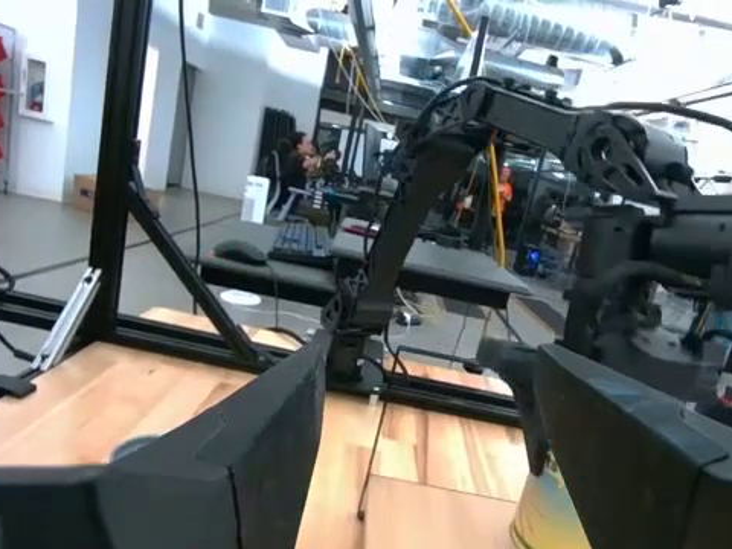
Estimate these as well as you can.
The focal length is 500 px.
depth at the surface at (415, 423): 68 cm
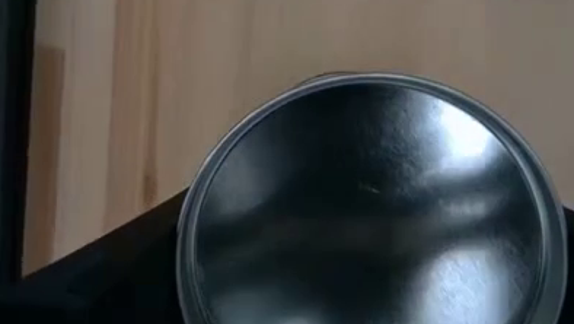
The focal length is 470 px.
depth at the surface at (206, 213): 9 cm
